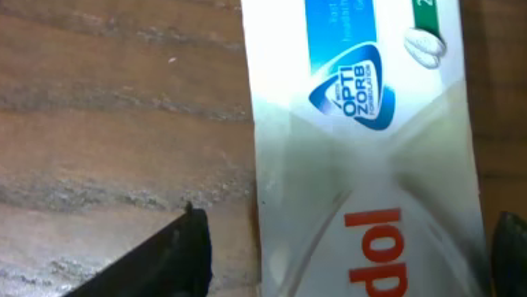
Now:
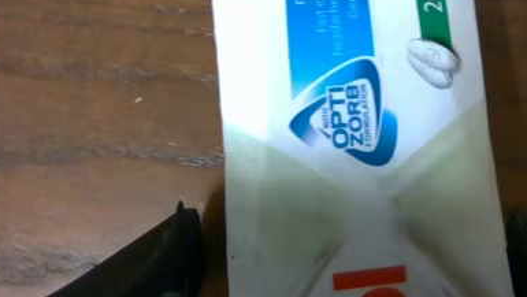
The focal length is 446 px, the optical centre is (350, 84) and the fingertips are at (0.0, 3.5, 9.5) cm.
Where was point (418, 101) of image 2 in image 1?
[411, 79]
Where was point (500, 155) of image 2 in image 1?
[476, 128]
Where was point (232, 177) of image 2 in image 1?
[261, 137]
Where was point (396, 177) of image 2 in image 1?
[393, 140]
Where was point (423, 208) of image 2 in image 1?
[415, 165]
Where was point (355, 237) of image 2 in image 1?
[361, 186]
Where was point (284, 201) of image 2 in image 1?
[304, 158]
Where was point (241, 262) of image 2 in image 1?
[271, 205]
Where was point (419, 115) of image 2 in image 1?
[412, 90]
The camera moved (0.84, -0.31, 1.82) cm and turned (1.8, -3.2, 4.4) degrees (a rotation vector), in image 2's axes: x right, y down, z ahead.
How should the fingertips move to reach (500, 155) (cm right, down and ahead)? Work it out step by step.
Same point in image 1: (476, 128)
Lens distortion: small
Corrected for the turn = (476, 128) rotated by (-1.8, 3.2, -4.4) degrees = (507, 132)
Shift in y = 132 - 155 = -23 px
Pixels from centre = 132 - 84 = 48 px
Depth = (focal length * move down - pixels from centre * move ahead) / shift = (446 * (-0.31) - 48 * 1.82) / (-23) = (-138.26 - 87.36) / (-23) = -225.62 / (-23) = 9.8 cm
Right of the camera = (x - centre x) * depth / focal length = (500 - 350) * 9.8 / 446 = 3.3 cm
Down from the camera = (y - centre y) * depth / focal length = (155 - 84) * 9.8 / 446 = 1.6 cm
From the fingertips = (right, down, depth) - fingertips = (3.3, 1.6, 9.8) - (0.0, 3.5, 9.5) = (3.3, -1.9, 0.3) cm
If I closed now, would that point be between the fingertips? maybe
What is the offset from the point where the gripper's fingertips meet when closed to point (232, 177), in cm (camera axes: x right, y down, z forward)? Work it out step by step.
Same point in image 1: (261, 137)
Lens distortion: small
Corrected for the turn = (261, 137) rotated by (-1.8, 3.2, -4.4) degrees = (291, 156)
Shift in x = 291 - 232 = 59 px
Pixels from centre = 291 - 350 = -59 px
Depth = (focal length * move right - pixels from centre * move ahead) / shift = (446 * 0.84 - (-59) * 1.82) / 59 = (374.64 - (-107.38)) / 59 = 482.02 / 59 = 8.2 cm
Right of the camera = (x - centre x) * depth / focal length = (232 - 350) * 8.2 / 446 = -2.2 cm
Down from the camera = (y - centre y) * depth / focal length = (177 - 84) * 8.2 / 446 = 1.7 cm
From the fingertips = (right, down, depth) - fingertips = (-2.2, 1.7, 8.2) - (0.0, 3.5, 9.5) = (-2.2, -1.8, -1.3) cm
If I closed now, would that point be between the fingertips? no
